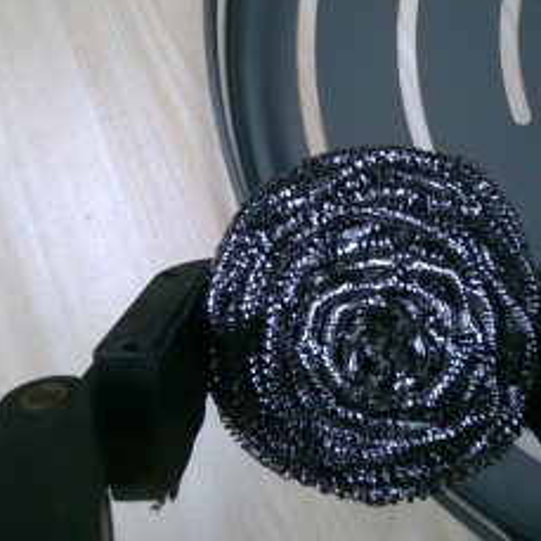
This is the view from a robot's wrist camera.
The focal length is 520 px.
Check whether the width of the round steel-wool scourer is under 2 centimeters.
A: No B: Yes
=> A
